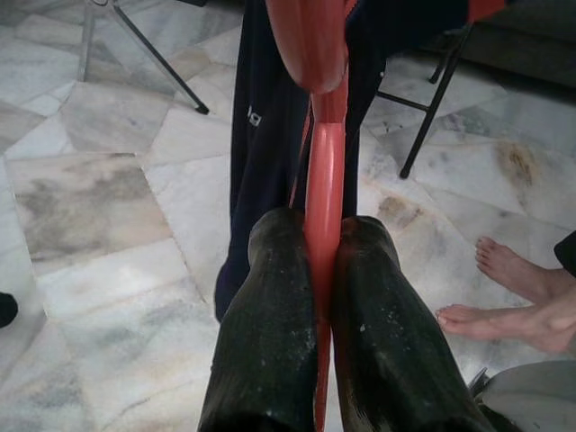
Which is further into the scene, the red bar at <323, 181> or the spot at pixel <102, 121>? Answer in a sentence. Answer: The spot at pixel <102, 121>, it's more distant.
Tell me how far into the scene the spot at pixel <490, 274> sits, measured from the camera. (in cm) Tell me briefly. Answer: Close to 82.6 centimeters.
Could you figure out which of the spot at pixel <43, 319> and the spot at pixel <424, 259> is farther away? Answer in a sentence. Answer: The spot at pixel <424, 259> is the farther one.
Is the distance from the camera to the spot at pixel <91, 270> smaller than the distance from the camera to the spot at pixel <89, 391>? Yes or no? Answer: no
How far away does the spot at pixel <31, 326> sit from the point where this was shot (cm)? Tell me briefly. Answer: 71.6 centimeters.
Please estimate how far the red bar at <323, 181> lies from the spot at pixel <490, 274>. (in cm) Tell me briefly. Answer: Around 88.5 centimeters.
